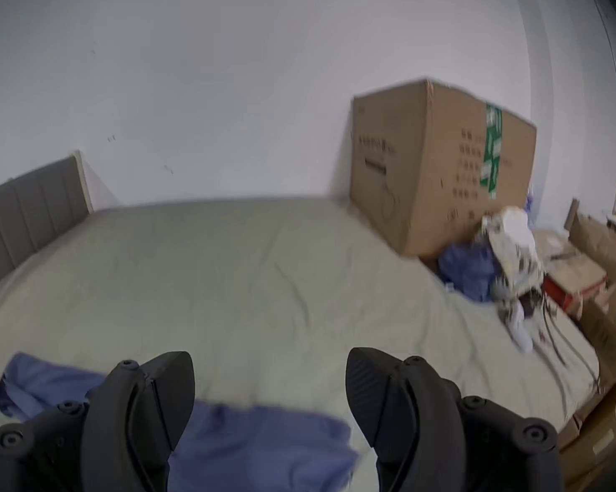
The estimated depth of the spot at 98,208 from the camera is 40.6 inches.
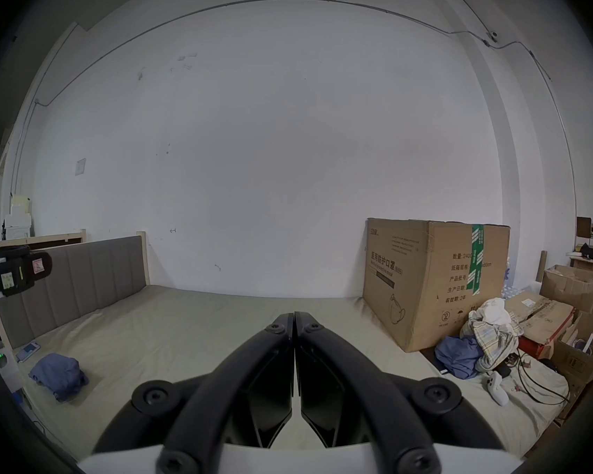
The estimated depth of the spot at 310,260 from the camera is 47.1 inches.
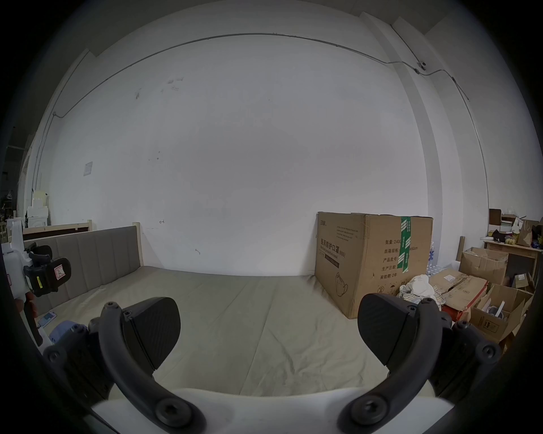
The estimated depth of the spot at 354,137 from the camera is 46.9 inches.
